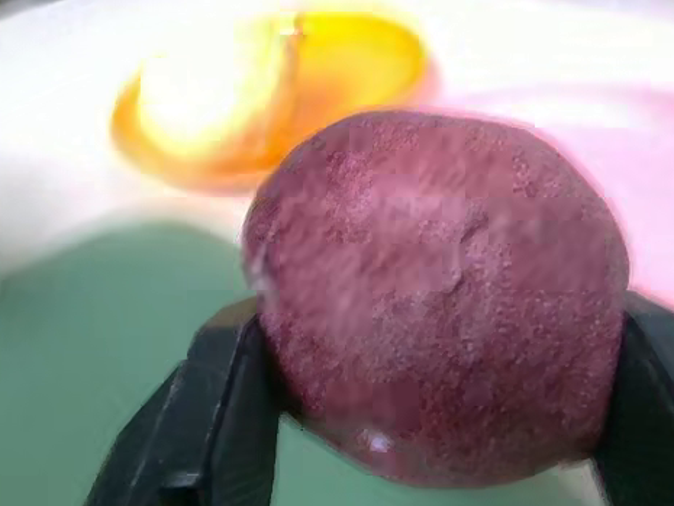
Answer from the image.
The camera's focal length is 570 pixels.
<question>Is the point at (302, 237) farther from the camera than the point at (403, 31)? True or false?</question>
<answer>False</answer>
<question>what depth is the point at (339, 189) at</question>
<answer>Approximately 7.6 centimetres</answer>
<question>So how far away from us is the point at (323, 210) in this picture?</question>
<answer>Approximately 7.6 centimetres</answer>
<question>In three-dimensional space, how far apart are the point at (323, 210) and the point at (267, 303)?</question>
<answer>Approximately 1.5 centimetres</answer>
